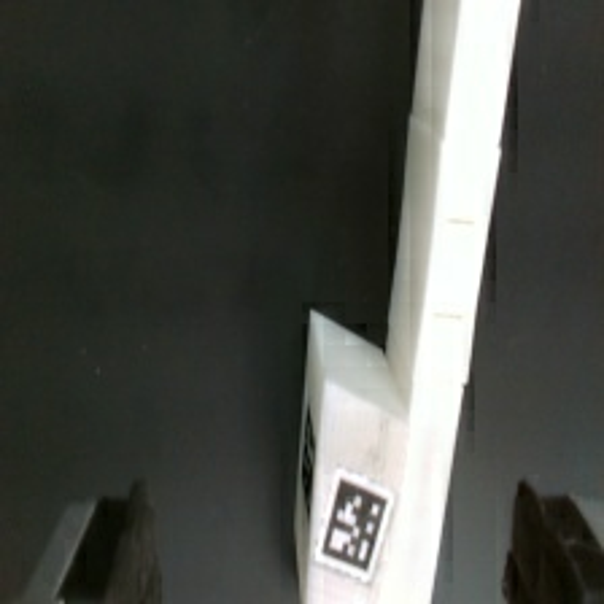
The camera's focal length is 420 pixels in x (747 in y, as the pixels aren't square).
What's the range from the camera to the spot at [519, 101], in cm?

17.3 cm

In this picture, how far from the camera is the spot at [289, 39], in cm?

15.7 cm

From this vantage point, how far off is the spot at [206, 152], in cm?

16.2 cm

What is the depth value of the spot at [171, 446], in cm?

18.7 cm

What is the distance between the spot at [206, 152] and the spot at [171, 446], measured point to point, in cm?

7.5 cm

